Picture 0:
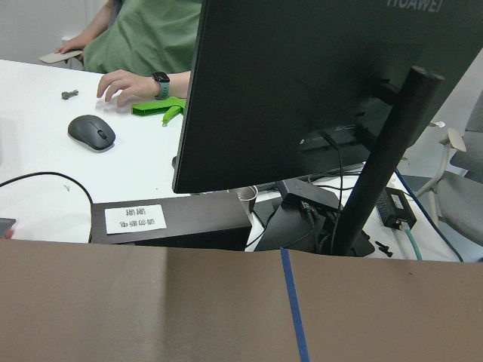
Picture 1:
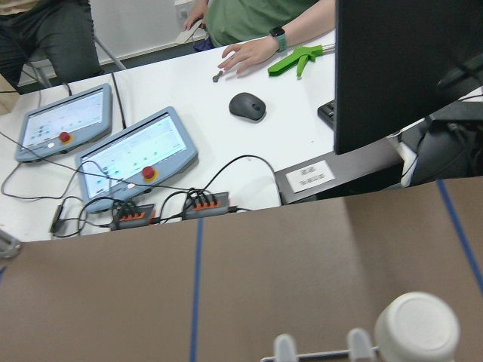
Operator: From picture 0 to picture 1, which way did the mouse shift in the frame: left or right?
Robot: right
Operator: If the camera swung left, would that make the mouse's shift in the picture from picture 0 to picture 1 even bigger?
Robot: yes
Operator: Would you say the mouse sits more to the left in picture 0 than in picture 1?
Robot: yes
